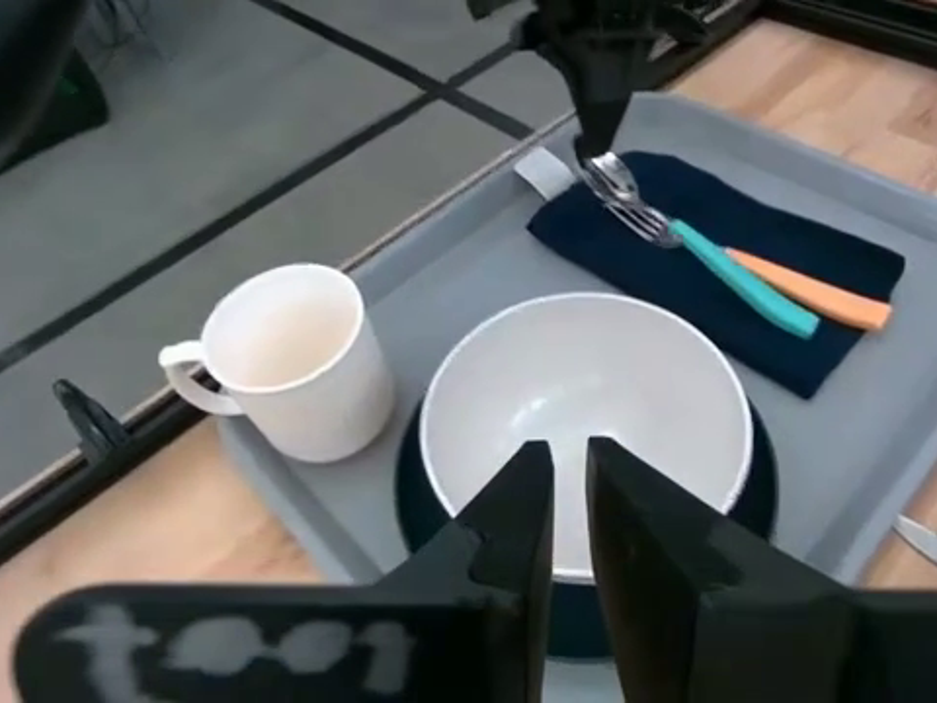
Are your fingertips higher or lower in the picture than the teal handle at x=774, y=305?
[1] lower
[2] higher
[1]
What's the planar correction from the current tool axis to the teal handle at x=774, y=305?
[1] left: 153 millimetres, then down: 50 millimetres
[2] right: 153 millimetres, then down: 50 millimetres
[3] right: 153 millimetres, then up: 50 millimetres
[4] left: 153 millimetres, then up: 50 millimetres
[2]
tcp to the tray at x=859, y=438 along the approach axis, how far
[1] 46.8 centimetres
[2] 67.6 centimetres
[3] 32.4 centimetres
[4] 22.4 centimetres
[4]
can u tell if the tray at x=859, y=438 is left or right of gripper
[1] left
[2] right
[2]
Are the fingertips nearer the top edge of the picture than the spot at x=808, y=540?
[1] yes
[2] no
[1]
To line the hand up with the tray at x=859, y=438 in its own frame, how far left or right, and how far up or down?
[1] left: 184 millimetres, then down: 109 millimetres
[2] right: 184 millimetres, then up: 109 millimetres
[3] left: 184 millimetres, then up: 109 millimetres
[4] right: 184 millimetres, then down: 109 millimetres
[4]
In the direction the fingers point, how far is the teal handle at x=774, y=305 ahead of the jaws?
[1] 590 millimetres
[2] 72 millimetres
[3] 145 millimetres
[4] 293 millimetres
[4]
